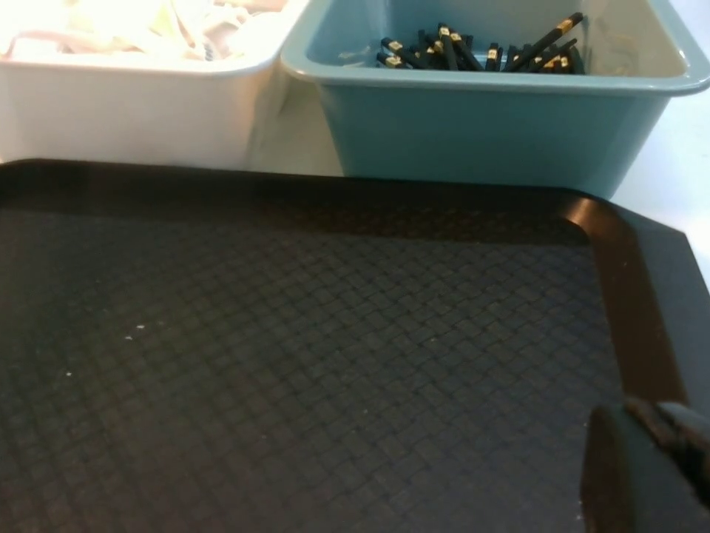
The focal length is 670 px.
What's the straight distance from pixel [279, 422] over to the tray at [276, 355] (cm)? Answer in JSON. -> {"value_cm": 3.9}
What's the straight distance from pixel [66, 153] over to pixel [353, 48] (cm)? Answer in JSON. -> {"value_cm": 21.6}
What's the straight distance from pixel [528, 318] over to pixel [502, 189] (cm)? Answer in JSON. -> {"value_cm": 10.7}
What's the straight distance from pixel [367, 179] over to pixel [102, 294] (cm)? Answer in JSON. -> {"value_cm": 16.5}
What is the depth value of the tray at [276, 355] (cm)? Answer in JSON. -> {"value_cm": 31.0}
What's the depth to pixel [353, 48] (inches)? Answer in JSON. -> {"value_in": 20.1}
